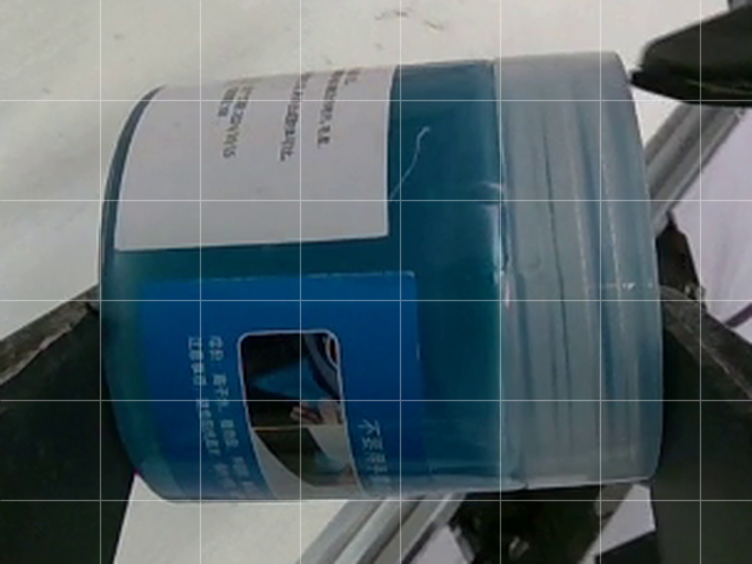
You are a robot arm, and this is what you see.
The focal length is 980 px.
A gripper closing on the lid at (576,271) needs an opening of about 1.9 cm.
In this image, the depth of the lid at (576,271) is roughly 11.9 cm.
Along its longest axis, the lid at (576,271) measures 5.7 cm.
